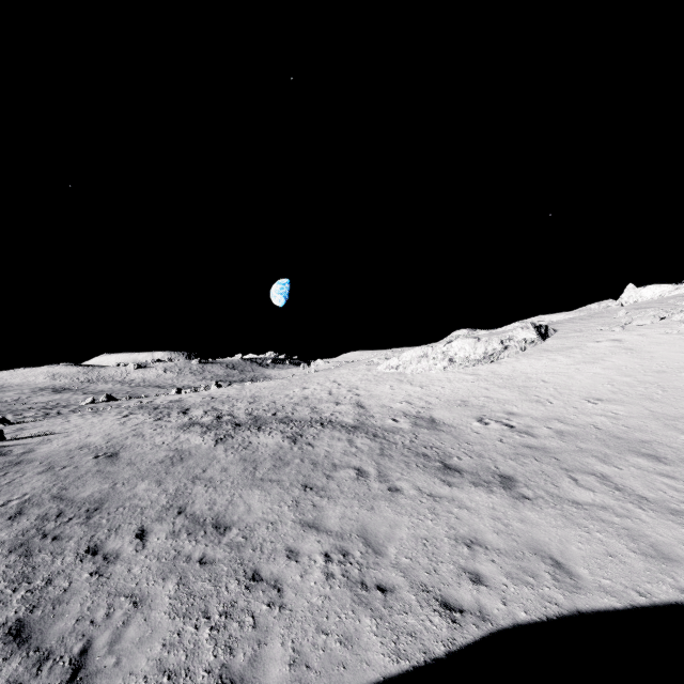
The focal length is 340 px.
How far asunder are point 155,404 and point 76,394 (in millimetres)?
53985

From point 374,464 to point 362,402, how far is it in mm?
10957

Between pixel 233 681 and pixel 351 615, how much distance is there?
220cm

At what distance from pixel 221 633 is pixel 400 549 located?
4.18 m

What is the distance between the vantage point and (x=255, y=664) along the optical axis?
554cm

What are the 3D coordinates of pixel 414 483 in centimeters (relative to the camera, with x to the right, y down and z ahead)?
(244, 478, 1155)

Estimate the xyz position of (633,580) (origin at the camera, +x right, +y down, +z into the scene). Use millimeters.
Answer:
(6074, 4982, 7133)

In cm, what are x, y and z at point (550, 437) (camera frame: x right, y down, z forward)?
(892, 408, 1459)

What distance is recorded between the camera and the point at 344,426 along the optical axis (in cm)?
1839

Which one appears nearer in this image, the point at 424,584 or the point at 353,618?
the point at 353,618

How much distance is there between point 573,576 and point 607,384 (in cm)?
1587

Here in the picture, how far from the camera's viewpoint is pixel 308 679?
17.4ft

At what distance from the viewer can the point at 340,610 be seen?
21.6 ft

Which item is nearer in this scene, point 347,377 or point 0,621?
point 0,621

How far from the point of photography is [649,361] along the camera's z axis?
20.7 meters

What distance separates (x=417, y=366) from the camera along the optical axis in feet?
101

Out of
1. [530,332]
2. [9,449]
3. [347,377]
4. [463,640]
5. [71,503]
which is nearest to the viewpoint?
[463,640]

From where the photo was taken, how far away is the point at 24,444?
694 inches

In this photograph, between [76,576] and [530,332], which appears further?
[530,332]

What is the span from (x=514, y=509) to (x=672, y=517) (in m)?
3.86

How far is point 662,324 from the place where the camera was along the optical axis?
1004 inches

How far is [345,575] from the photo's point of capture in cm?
750

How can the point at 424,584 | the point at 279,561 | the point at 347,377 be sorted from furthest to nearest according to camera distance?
the point at 347,377, the point at 279,561, the point at 424,584
